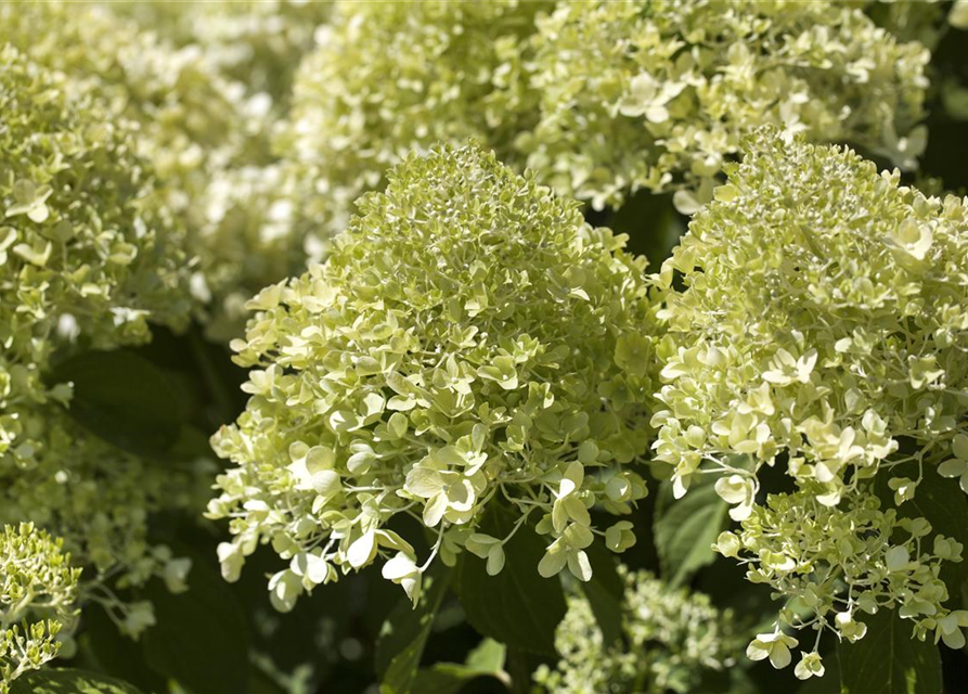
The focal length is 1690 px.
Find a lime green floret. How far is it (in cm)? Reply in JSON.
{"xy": [440, 383], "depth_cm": 56.4}
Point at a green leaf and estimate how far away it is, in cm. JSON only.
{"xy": [512, 590], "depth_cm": 65.4}
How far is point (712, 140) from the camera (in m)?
0.65
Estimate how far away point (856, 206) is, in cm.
54.9
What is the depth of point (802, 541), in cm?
55.2
